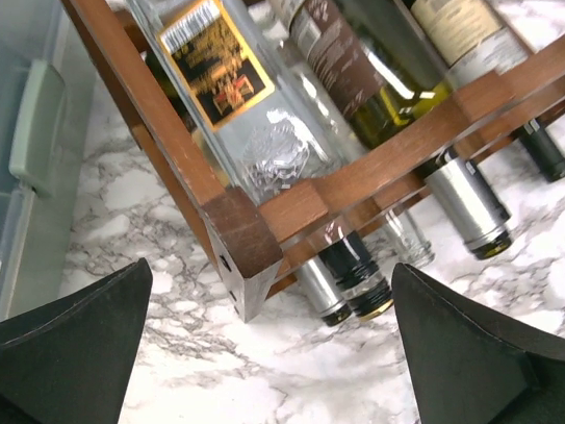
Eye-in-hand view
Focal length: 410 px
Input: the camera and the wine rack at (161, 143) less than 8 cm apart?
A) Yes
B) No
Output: B
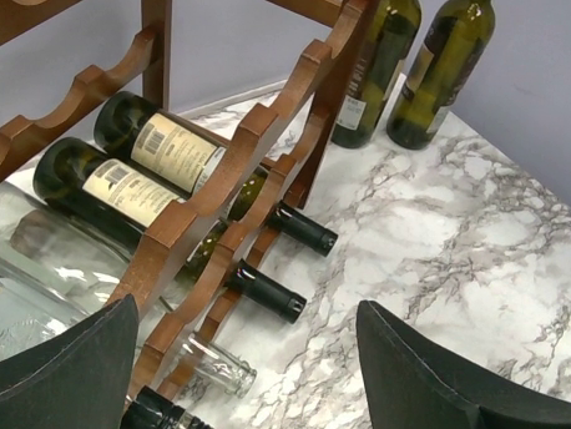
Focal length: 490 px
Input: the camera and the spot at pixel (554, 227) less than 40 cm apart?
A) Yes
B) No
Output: B
